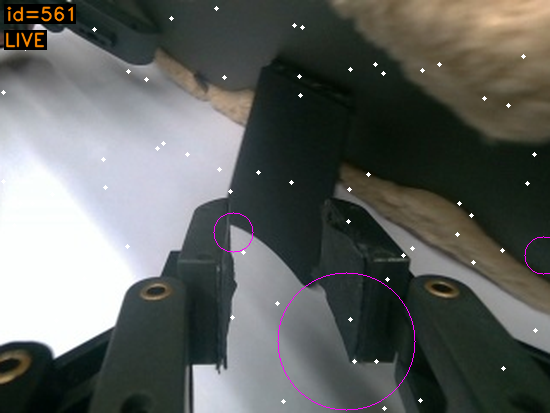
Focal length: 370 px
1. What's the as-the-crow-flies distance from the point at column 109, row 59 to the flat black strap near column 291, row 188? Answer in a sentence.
The distance from the point at column 109, row 59 to the flat black strap near column 291, row 188 is 172mm.
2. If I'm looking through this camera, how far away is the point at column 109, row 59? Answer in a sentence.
By my estimate, the point at column 109, row 59 is 232mm from the camera.
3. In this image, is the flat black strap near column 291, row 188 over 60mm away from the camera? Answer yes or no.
yes
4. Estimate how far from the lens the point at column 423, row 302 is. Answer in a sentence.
The point at column 423, row 302 lies at roughly 69mm from the camera.
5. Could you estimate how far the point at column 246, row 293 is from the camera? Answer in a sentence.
The photo places the point at column 246, row 293 at a depth of 145mm.
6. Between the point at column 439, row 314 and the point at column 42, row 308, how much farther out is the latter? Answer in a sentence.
How much farther the point at column 42, row 308 is than the point at column 439, row 314 from the camera: 78mm.
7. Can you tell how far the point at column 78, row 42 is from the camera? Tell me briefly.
The point at column 78, row 42 sits 245mm from the camera.
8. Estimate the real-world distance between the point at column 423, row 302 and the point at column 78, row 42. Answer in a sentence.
A straight line from the point at column 423, row 302 to the point at column 78, row 42 would be 272mm long.
